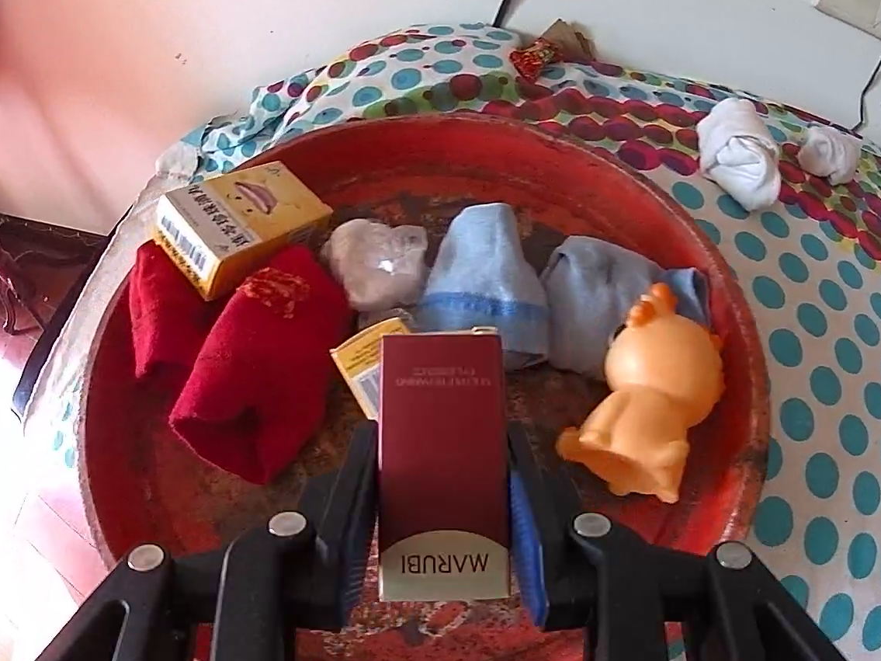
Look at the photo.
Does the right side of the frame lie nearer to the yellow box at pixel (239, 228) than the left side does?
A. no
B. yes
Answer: A. no
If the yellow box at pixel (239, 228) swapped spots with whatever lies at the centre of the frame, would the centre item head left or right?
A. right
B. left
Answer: B. left
